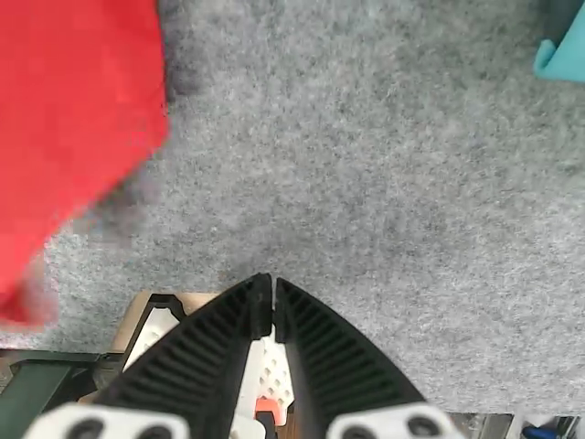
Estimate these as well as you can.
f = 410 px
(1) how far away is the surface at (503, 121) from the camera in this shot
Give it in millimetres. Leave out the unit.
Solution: 174
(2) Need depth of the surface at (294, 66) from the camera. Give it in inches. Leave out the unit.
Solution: 6.6
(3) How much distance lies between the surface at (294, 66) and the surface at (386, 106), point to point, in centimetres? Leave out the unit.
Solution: 4.2
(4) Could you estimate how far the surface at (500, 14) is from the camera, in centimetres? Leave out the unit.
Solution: 15.4
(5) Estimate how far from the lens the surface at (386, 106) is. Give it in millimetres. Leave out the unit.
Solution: 174
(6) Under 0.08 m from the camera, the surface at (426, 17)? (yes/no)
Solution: No
